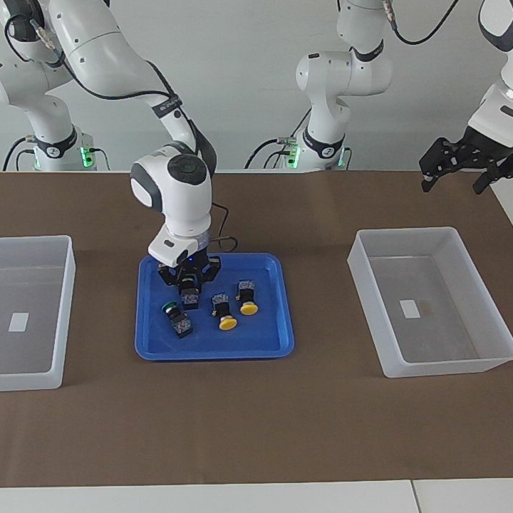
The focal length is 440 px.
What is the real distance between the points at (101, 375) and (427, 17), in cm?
161.8
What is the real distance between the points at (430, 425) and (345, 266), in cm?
38.3
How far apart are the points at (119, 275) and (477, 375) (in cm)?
80.6
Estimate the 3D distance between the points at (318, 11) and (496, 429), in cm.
136.1
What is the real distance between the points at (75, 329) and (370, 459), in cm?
63.8
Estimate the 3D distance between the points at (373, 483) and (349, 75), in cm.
93.2
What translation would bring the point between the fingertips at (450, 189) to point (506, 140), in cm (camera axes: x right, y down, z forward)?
-4.3, -3.2, -19.7
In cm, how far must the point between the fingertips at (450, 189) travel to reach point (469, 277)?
31.0
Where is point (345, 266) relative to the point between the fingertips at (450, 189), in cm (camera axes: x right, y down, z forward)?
-7.7, 14.0, 30.4
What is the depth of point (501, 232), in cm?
114.1
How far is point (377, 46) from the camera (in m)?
1.06
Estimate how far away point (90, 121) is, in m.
1.85
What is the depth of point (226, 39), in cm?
158.2
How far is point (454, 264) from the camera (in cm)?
102.4
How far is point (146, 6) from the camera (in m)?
1.48
